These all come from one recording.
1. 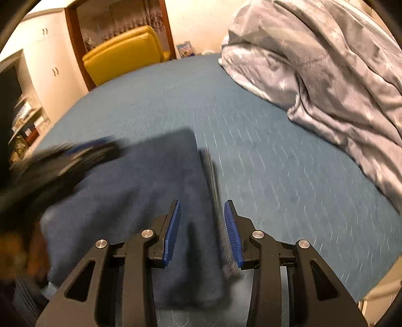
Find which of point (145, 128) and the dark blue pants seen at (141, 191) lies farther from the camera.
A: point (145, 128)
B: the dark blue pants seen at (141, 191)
A

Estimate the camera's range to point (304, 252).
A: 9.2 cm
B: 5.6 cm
B

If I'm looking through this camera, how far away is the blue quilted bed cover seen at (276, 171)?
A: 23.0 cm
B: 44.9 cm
A

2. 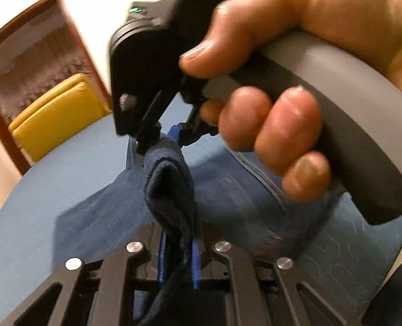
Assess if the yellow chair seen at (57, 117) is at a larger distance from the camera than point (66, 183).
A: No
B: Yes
B

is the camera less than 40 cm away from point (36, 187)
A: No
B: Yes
A

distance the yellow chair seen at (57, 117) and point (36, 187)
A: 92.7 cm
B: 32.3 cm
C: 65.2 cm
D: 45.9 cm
A

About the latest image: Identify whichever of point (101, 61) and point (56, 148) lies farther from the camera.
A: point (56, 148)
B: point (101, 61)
B

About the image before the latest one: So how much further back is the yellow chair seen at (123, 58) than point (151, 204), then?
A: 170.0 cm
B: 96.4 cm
B

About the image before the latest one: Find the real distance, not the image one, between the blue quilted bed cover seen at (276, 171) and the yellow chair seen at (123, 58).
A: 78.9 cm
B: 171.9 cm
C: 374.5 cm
B

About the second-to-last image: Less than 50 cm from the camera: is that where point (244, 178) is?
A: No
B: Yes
B

